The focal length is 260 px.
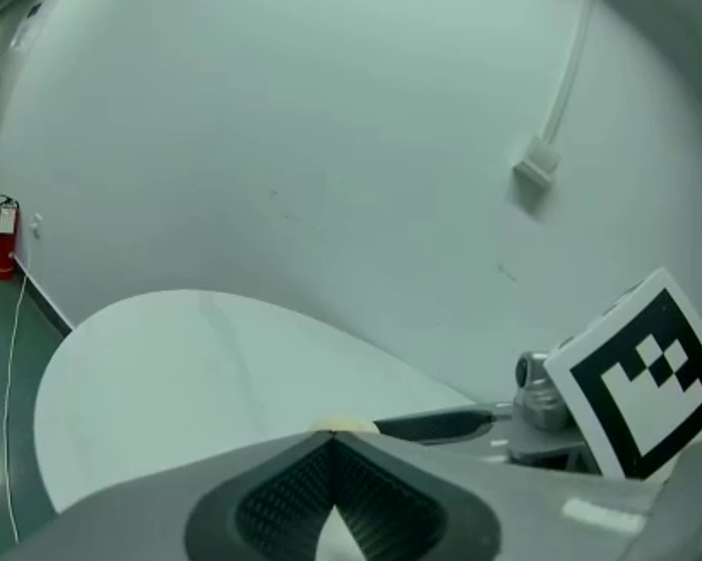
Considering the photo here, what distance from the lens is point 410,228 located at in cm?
57.2

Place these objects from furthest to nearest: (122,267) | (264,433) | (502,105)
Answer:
(122,267) > (502,105) > (264,433)

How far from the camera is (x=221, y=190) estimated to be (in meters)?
0.607

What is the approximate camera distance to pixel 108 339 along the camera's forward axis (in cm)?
20.6

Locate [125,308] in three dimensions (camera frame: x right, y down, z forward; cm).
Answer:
(-29.3, 3.1, 26.6)

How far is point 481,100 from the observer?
517mm

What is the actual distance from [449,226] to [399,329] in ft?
0.850

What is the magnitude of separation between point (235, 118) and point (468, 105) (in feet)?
1.855

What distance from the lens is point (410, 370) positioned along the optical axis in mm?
575

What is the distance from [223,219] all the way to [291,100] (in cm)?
34.6

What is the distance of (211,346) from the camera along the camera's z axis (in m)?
0.300

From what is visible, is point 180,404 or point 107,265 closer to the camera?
point 180,404

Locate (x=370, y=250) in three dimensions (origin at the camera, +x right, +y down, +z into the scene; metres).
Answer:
(0.045, -0.068, 0.586)

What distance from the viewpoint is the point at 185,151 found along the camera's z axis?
60.6 cm

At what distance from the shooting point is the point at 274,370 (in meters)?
0.328

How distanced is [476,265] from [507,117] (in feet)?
1.183

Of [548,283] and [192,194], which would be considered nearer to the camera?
[548,283]

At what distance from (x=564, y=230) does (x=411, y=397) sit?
52.8cm

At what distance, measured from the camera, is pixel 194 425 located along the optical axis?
183mm

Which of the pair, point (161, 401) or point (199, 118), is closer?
point (161, 401)

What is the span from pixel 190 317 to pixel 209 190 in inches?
16.78

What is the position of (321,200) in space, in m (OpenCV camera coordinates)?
(-0.067, -0.184, 0.585)

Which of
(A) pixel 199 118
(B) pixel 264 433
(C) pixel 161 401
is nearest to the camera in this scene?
(C) pixel 161 401
